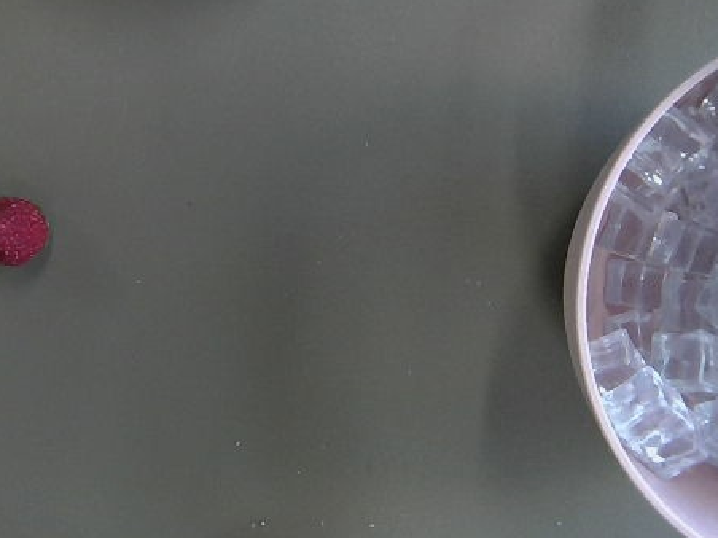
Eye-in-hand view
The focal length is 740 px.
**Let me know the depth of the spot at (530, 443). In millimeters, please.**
353 millimeters

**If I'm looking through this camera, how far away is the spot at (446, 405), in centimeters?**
35.1 centimeters

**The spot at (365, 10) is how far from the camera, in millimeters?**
339 millimeters

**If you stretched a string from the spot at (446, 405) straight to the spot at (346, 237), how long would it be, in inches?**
3.6 inches

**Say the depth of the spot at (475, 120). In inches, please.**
13.5 inches

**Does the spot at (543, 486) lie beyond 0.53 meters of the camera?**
no

